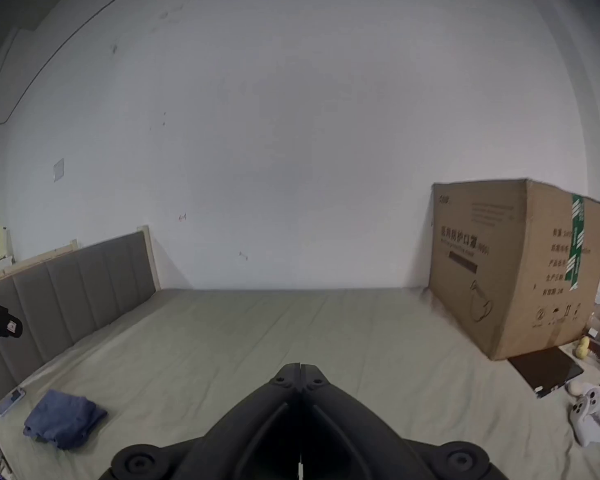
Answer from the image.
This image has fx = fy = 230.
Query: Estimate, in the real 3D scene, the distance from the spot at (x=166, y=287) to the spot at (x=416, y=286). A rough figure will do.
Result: 140 centimetres
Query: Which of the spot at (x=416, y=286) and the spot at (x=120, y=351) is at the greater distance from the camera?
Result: The spot at (x=416, y=286)
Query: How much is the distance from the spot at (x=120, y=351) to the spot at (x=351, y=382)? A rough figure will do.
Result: 75 centimetres
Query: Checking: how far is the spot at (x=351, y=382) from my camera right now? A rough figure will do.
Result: 47 centimetres
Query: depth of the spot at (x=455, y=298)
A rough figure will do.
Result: 74 centimetres
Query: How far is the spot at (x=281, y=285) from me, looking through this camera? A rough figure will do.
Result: 113 centimetres
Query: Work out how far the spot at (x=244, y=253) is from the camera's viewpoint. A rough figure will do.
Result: 113 centimetres
